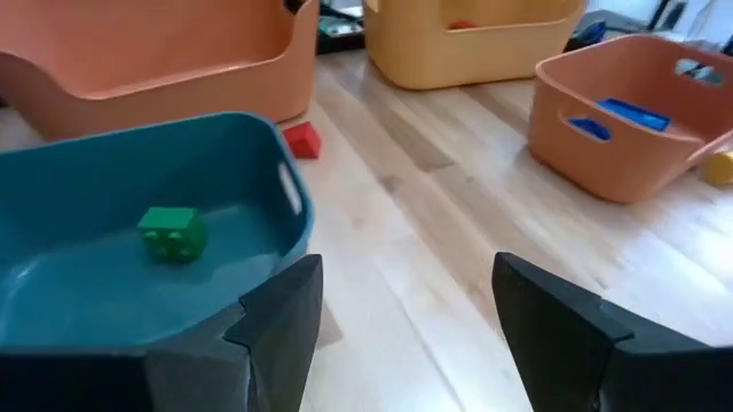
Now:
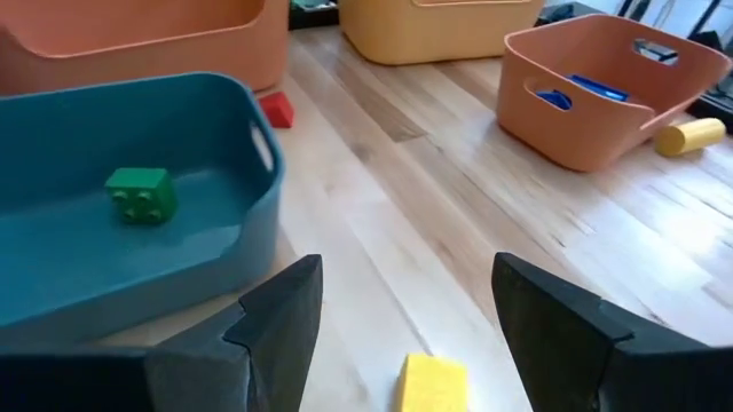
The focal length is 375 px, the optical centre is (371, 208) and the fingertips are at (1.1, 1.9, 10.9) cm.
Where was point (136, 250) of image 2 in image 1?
[167, 288]
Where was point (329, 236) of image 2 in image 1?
[357, 275]
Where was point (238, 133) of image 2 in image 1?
[267, 170]
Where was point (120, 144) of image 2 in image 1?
[153, 184]
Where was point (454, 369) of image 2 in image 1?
out of view
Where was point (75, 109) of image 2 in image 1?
[110, 152]
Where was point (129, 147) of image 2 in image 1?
[161, 186]
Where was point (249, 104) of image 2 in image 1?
[278, 144]
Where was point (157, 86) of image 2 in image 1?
[189, 127]
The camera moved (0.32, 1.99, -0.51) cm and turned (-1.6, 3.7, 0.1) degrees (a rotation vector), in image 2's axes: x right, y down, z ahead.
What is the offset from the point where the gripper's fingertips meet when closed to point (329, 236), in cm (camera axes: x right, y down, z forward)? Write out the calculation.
Same point in image 1: (357, 275)
Lens distortion: small
Without the rotation = (357, 275) rotated by (1.6, -3.7, -0.1) degrees = (333, 265)
Shift in y = 265 - 236 = 29 px
Pixels from centre = 265 - 208 = 57 px
Depth = (focal length · move down - pixels from centre · move ahead) / shift = (375 · 1.99 - 57 · (-0.51)) / 29 = (746.25 - (-29.07)) / 29 = 775.32 / 29 = 26.7 cm
Right of the camera = (x - centre x) · depth / focal length = (329 - 371) · 26.7 / 375 = -3.0 cm
Down from the camera = (y - centre y) · depth / focal length = (236 - 208) · 26.7 / 375 = 2.0 cm
From the fingertips = (right, down, depth) - fingertips = (-3.0, 2.0, 26.7) - (1.1, 1.9, 10.9) = (-4.1, 0.1, 15.8) cm
Between the fingers? no
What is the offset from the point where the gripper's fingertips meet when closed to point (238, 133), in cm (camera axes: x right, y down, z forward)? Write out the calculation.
Same point in image 1: (267, 170)
Lens distortion: small
Without the rotation = (267, 170) rotated by (1.6, -3.7, -0.1) degrees = (240, 159)
Shift in y = 159 - 133 = 26 px
Pixels from centre = 159 - 208 = -49 px
Depth = (focal length · move down - pixels from centre · move ahead) / shift = (375 · 1.99 - (-49) · (-0.51)) / 26 = (746.25 - 24.99) / 26 = 721.26 / 26 = 27.7 cm
Right of the camera = (x - centre x) · depth / focal length = (238 - 371) · 27.7 / 375 = -9.8 cm
Down from the camera = (y - centre y) · depth / focal length = (133 - 208) · 27.7 / 375 = -5.5 cm
From the fingertips = (right, down, depth) - fingertips = (-9.8, -5.5, 27.7) - (1.1, 1.9, 10.9) = (-10.9, -7.4, 16.8) cm
Between the fingers? no
